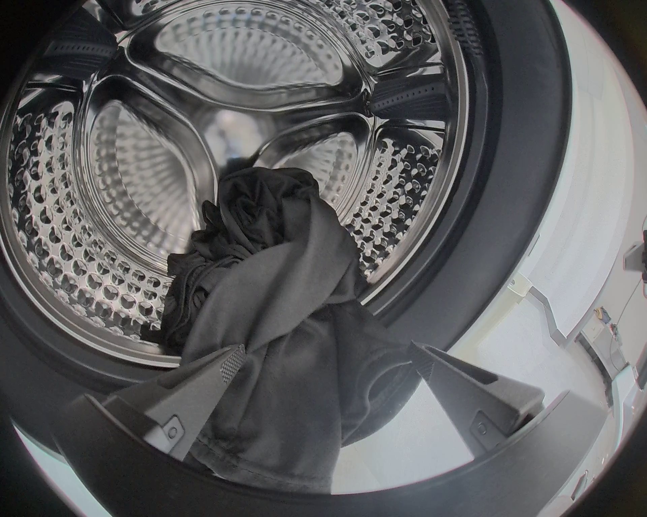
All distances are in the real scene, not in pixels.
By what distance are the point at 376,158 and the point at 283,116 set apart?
7.39 inches

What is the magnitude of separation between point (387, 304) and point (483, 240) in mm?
88

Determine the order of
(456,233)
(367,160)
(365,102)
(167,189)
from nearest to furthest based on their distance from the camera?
(456,233) → (167,189) → (365,102) → (367,160)

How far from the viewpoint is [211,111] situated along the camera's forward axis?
0.482 ft

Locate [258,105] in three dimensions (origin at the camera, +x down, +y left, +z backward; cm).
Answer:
(-19.6, 8.1, -17.2)

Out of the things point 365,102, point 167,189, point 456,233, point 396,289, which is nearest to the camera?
point 456,233

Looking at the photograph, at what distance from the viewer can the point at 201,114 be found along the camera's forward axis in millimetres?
143

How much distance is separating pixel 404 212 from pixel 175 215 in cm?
35.8

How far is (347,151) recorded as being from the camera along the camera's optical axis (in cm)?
30.2

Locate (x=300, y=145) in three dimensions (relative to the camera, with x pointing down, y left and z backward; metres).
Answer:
(-0.173, 0.033, -0.238)

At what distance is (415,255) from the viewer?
0.137 meters

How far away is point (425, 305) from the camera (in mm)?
120

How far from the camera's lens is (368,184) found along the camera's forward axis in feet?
1.064

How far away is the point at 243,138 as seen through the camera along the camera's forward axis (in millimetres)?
185

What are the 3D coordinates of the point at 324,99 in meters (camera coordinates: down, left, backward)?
(-0.247, -0.004, -0.213)

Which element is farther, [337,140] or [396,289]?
[337,140]

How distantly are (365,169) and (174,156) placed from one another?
1.062 ft

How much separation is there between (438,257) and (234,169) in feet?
0.823

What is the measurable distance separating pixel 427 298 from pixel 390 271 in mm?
39

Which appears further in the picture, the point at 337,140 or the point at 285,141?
the point at 337,140

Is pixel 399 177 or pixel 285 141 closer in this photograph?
pixel 285 141

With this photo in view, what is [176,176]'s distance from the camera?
0.585ft

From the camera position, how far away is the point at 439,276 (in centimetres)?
11.9
